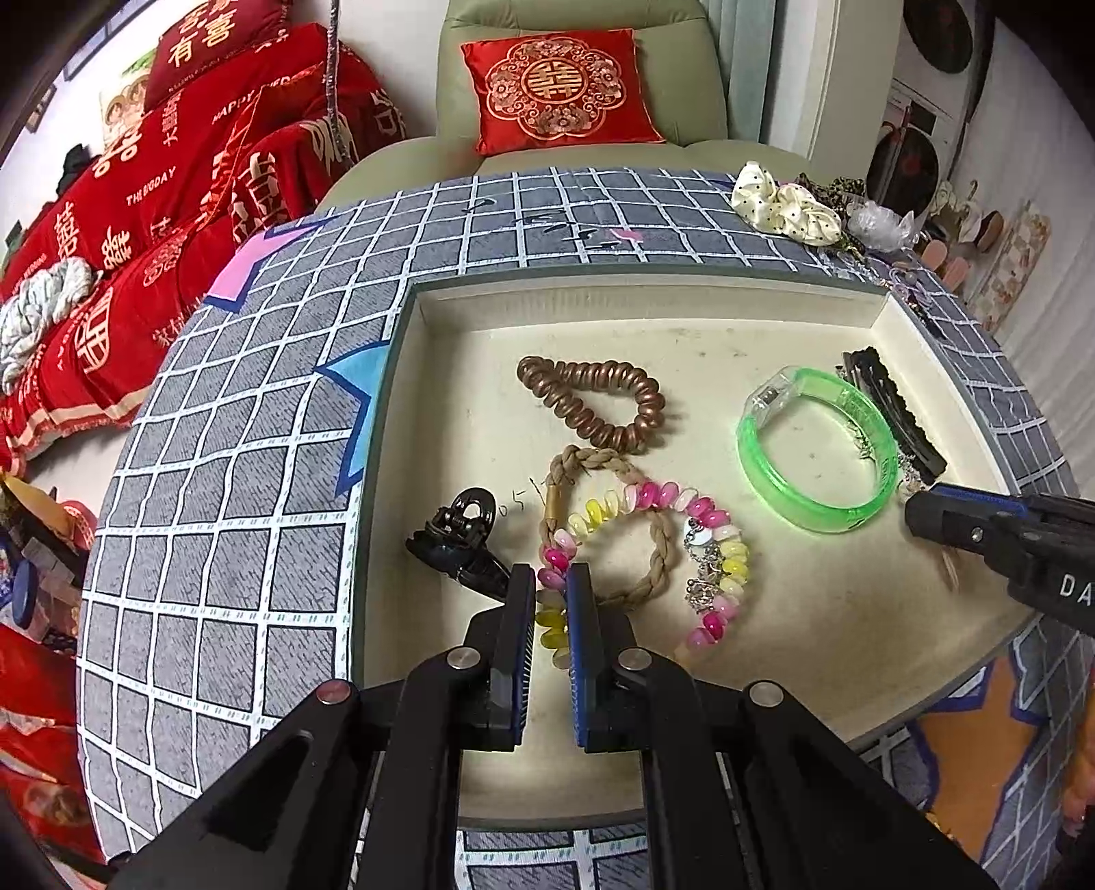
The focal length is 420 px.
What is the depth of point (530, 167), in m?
0.649
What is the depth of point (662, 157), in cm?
65.1
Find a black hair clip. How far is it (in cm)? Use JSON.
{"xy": [450, 545], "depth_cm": 12.8}
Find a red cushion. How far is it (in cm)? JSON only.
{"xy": [599, 106], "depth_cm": 65.4}
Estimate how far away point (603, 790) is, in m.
0.102
